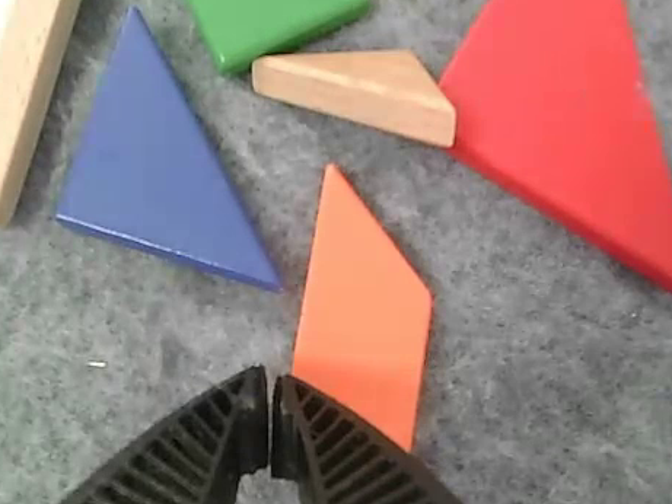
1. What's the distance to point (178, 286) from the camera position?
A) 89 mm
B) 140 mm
B) 140 mm
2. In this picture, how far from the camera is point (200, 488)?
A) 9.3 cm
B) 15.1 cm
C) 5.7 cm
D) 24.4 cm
A) 9.3 cm
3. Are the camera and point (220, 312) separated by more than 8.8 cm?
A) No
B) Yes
B) Yes
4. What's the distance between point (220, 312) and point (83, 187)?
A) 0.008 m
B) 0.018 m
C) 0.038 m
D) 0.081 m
C) 0.038 m
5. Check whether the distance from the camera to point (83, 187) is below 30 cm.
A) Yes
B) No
A) Yes
